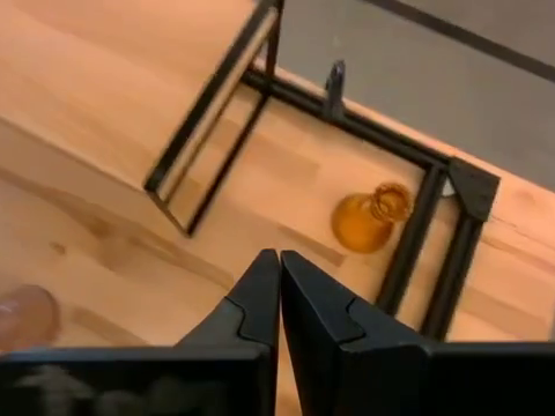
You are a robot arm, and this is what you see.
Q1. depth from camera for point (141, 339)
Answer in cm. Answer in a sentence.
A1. That's 37.9cm.

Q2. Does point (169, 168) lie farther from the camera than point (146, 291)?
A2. No

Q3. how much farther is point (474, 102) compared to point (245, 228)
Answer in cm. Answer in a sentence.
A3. It's 108.6cm deeper.

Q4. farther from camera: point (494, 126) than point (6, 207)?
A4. Yes

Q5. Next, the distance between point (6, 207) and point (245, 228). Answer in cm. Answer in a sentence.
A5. The distance is about 26.9cm.

